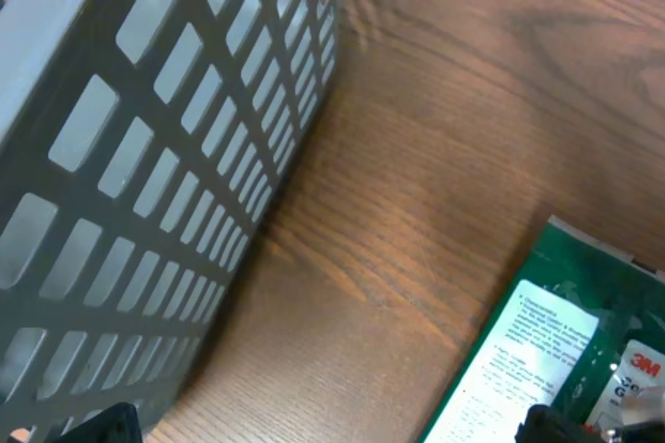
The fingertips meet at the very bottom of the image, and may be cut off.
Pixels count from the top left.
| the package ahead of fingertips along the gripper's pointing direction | 0.166 m |
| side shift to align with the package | Right 0.167 m |
